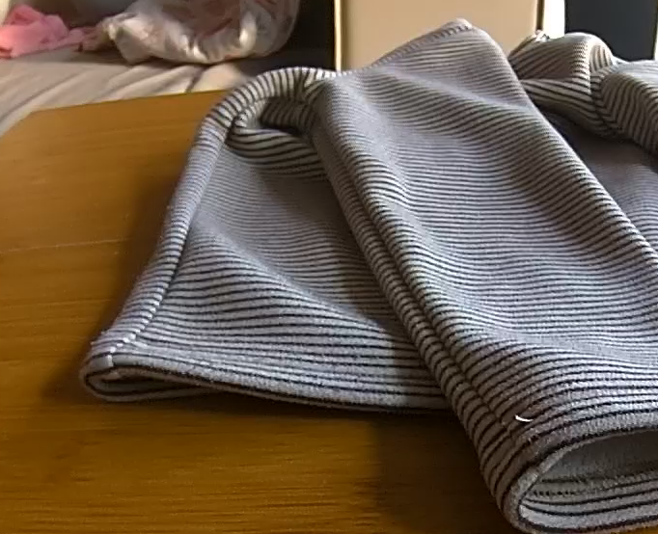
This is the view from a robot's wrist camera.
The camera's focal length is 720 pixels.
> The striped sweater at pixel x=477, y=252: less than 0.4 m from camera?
yes
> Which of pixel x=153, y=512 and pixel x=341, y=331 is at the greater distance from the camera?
Pixel x=341, y=331 lies farther out.
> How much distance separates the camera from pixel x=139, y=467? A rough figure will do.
I'd estimate 0.18 m.
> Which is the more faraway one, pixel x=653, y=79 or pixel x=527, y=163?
Pixel x=653, y=79, it's more distant.
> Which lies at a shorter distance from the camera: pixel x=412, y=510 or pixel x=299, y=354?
Pixel x=412, y=510 is the nearer one.
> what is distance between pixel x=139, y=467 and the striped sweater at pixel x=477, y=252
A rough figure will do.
My estimate is 0.14 m.
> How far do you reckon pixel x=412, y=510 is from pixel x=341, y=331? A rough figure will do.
I'd say 0.07 m.
